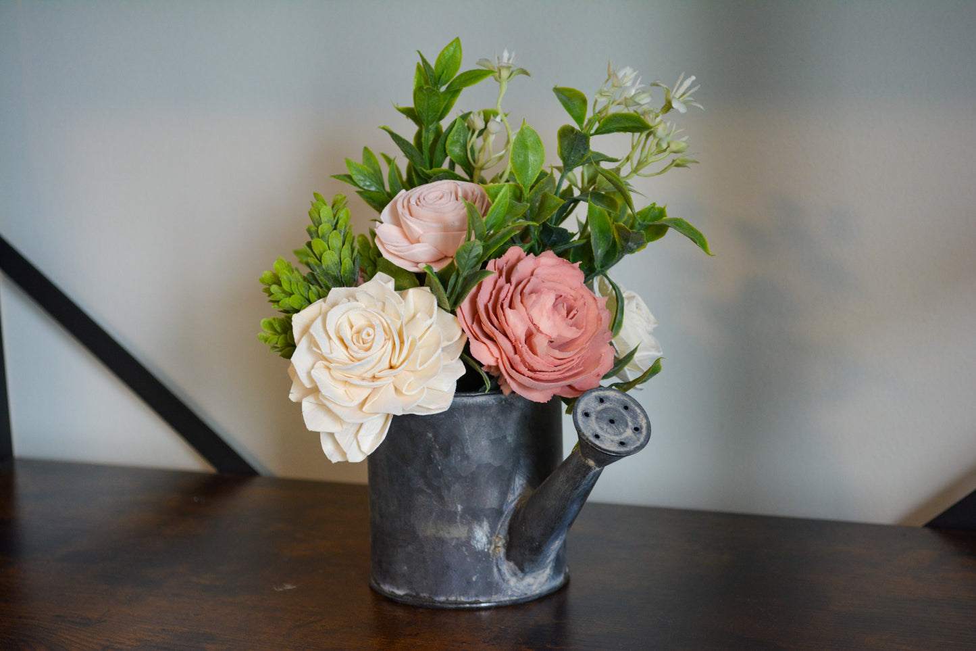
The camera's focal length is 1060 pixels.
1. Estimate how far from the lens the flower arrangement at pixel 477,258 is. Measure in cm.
47.6
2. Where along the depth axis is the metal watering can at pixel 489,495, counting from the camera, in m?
0.505
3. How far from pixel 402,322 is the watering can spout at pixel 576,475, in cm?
10.4
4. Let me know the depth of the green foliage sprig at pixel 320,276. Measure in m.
0.492
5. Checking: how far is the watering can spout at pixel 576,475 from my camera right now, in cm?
48.0
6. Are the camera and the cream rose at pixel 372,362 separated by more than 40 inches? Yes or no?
No
